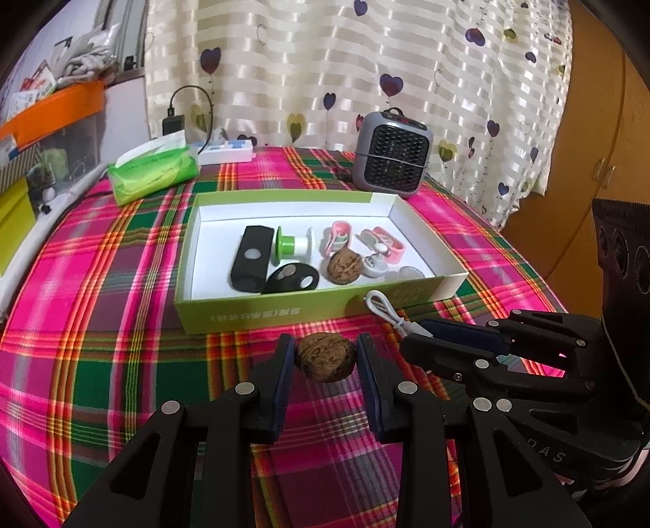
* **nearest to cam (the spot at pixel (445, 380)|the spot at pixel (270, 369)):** the spot at pixel (270, 369)
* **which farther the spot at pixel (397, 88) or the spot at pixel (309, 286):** the spot at pixel (397, 88)
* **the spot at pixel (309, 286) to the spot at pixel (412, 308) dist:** 10 centimetres
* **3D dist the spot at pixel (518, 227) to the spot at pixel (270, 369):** 113 centimetres
